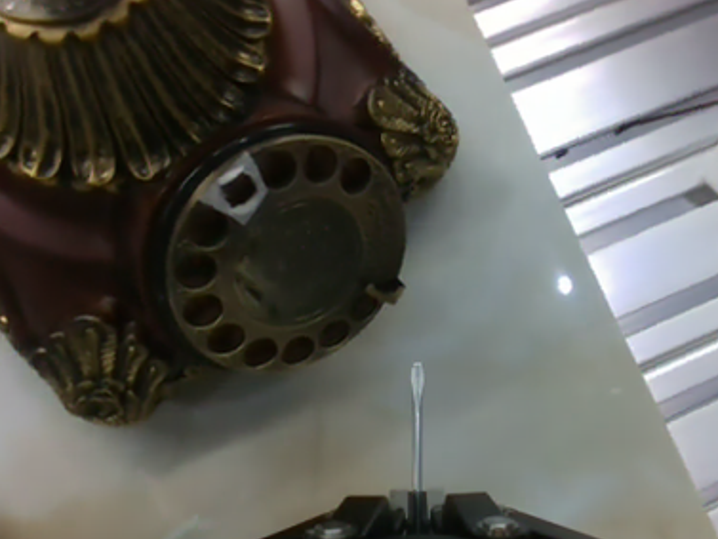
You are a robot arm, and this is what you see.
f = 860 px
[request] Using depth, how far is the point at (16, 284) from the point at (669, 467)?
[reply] About 26.4 centimeters
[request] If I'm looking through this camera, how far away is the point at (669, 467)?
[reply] About 35.6 centimeters
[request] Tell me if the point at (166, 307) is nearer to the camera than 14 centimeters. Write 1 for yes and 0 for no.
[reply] 0
